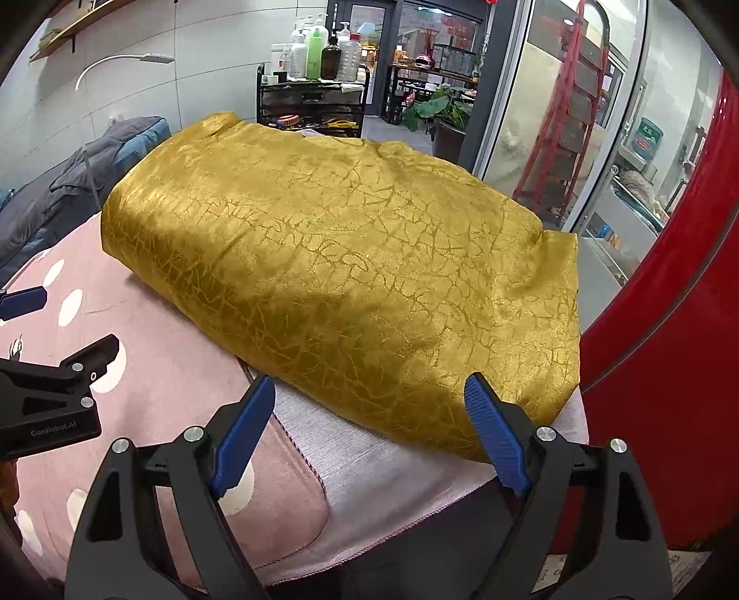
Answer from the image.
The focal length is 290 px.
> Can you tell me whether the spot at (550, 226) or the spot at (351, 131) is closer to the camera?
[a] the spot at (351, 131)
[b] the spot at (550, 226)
[a]
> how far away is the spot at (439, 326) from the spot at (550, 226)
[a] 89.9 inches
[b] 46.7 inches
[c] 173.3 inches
[a]
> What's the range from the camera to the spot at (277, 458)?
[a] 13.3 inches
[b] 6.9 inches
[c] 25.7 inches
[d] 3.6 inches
[b]
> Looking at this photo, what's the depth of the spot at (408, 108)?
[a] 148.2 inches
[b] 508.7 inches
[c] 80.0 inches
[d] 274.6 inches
[c]
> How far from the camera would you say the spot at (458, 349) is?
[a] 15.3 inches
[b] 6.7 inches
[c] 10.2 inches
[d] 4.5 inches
[b]
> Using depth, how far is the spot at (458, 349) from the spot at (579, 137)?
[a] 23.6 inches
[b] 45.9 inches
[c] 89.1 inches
[c]
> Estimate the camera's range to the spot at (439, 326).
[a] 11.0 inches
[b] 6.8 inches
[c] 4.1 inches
[b]
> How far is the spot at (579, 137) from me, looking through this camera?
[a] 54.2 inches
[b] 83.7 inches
[a]
